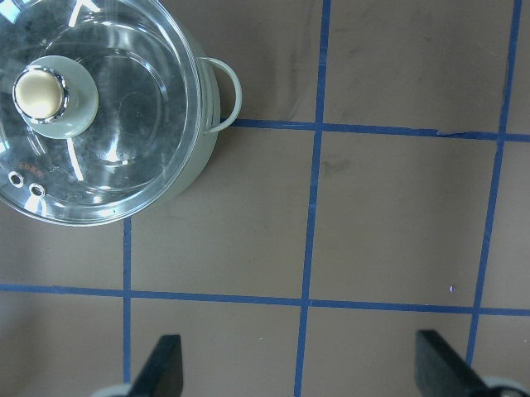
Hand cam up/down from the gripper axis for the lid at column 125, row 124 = Up
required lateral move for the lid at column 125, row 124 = Left
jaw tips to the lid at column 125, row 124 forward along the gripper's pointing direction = 24.4 centimeters
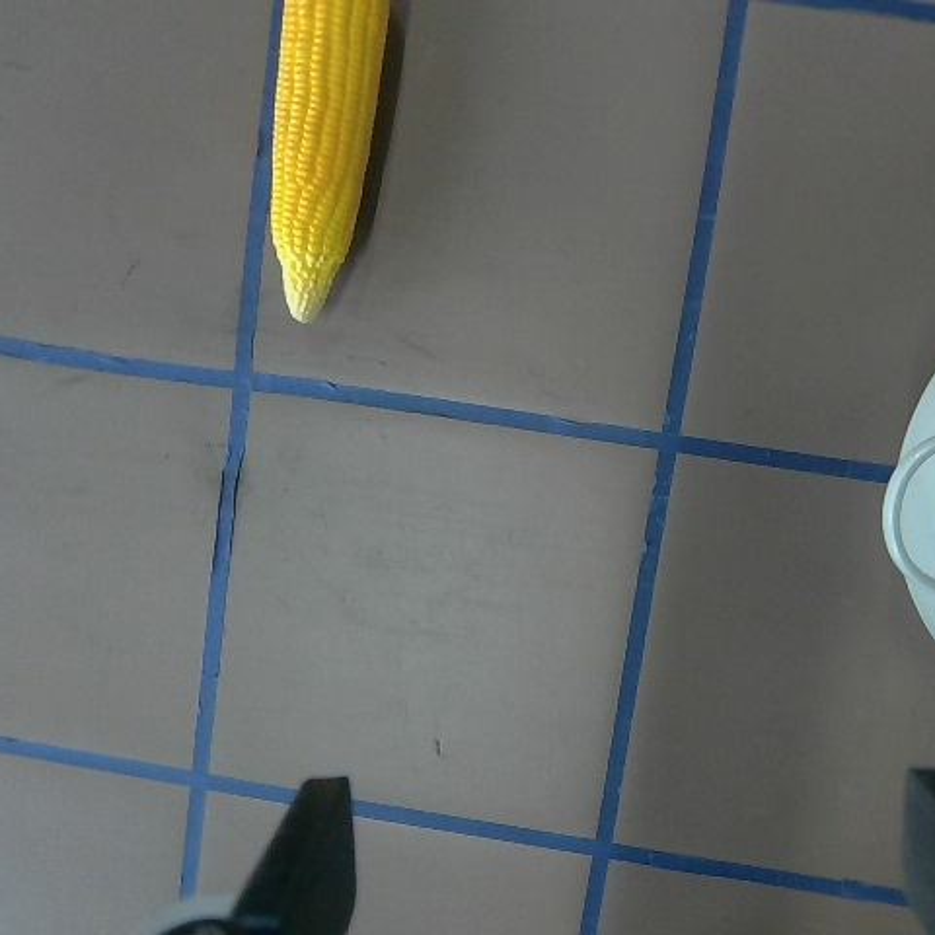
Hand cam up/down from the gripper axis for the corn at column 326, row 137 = Up
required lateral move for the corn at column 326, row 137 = Left
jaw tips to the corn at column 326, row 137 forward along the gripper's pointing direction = 30.6 centimeters
